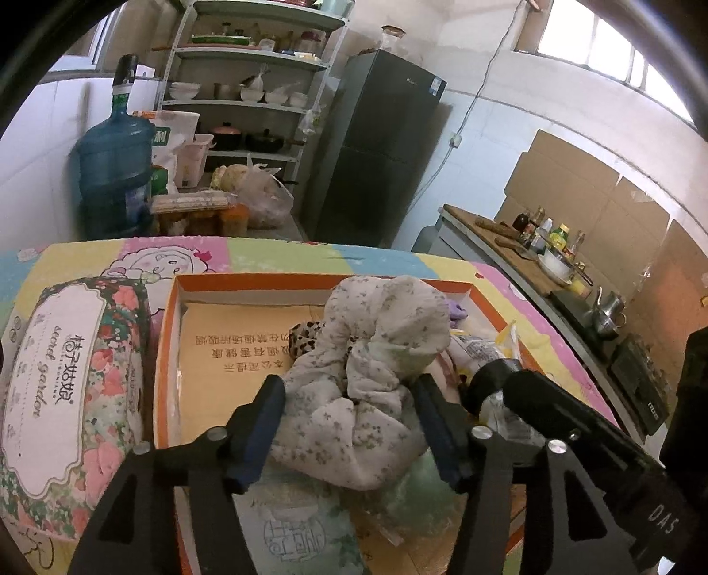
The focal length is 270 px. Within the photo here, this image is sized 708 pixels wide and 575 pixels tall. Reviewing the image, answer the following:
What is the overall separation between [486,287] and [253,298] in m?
0.35

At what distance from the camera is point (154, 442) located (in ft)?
0.27

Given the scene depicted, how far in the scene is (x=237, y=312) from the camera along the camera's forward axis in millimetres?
189

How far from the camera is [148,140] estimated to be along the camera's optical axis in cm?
49.5

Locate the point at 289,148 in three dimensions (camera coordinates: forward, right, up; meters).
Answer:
(1.592, -0.429, 1.094)

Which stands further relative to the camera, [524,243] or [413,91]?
[413,91]

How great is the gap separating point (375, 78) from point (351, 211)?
0.97m

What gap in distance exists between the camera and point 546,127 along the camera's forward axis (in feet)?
3.13

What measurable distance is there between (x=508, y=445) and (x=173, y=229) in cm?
88.3

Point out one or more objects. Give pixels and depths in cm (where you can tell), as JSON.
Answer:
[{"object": "floral tissue box", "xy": [67, 398]}, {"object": "dark fridge", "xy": [381, 146], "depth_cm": 156.5}, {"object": "green tissue pack", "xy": [301, 531], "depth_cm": 7.9}, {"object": "blue water jug", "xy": [115, 173]}, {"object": "stove", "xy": [572, 308], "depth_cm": 66.9}, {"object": "orange-rimmed box", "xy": [310, 281], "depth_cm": 20.8}]

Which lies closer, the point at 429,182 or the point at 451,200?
the point at 451,200

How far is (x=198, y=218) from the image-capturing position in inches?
27.53

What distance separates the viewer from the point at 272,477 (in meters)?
0.09

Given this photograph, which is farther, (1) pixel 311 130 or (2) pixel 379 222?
(2) pixel 379 222

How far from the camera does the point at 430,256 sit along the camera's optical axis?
1.316 feet

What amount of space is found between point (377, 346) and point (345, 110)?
6.005 ft

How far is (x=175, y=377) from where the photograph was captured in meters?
0.13

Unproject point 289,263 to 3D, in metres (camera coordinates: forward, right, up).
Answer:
(0.271, -0.064, 0.046)
